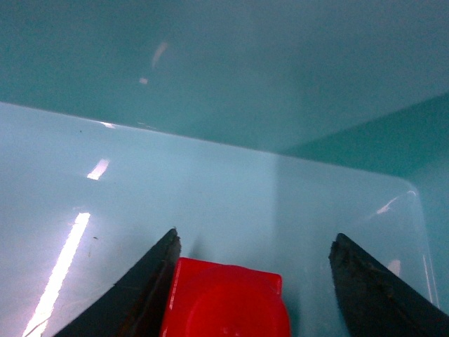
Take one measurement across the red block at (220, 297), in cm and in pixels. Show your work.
Physical size ≈ 3.0 cm
Opposite edges: (168, 297), (281, 297)
Size in pixels = 281 − 168 = 113 px
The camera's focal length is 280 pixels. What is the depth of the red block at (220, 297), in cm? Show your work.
Distance = focal length × physical size ÷ size in pixels = 280 × 3.0 ÷ 113 = 7.4 cm
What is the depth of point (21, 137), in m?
0.128
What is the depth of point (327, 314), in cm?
10.9
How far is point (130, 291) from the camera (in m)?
0.069
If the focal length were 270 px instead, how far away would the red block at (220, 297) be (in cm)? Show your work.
Distance = focal length × physical size ÷ size in pixels = 270 × 3.0 ÷ 113 = 7.2 cm
